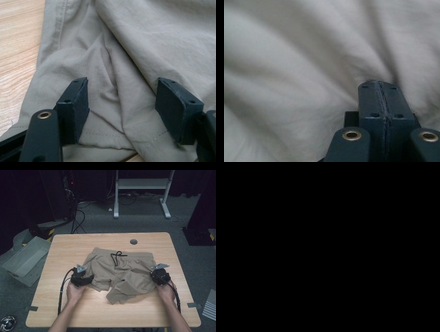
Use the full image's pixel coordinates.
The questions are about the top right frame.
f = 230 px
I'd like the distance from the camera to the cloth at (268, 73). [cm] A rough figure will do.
10 cm
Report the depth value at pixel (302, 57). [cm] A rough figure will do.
10 cm
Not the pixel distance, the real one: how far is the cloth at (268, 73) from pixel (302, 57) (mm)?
16 mm
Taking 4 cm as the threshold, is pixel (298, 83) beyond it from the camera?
yep
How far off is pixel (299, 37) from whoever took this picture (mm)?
107 mm
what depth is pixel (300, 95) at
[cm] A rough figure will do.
10 cm
